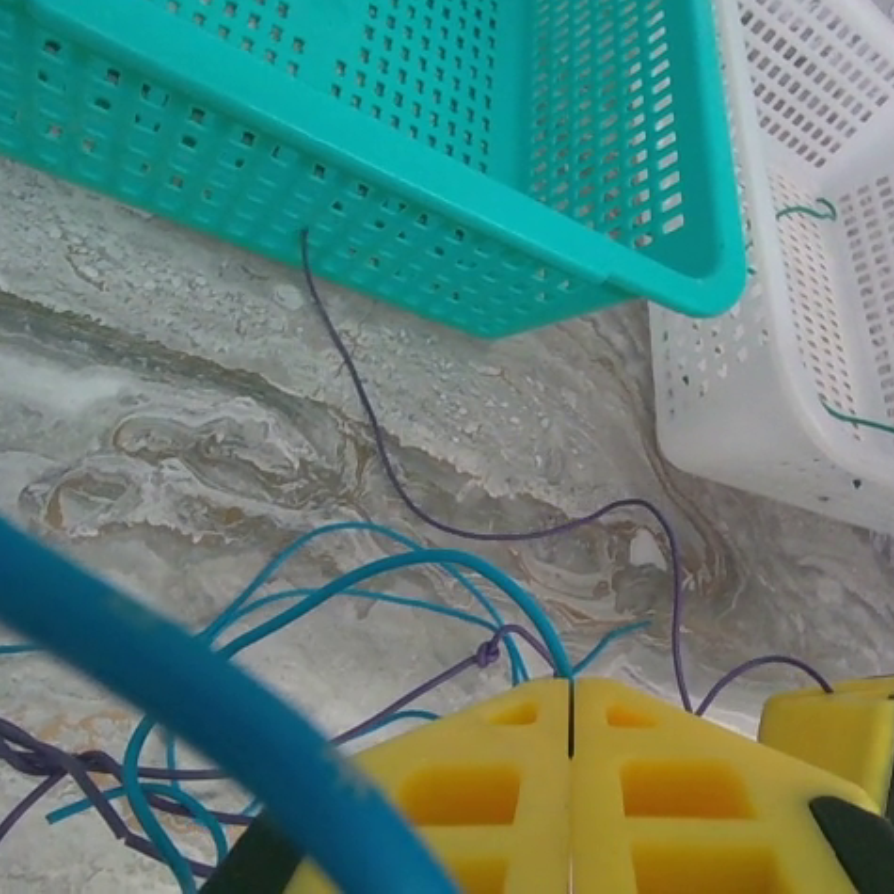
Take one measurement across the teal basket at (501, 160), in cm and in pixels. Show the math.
Physical size ≈ 22.6 cm
Edge pixels: (32, 163), (731, 163)
Apparent size = 731 − 32 = 699 px
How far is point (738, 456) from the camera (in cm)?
30.7
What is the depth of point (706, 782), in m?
0.071
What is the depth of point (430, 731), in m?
0.076
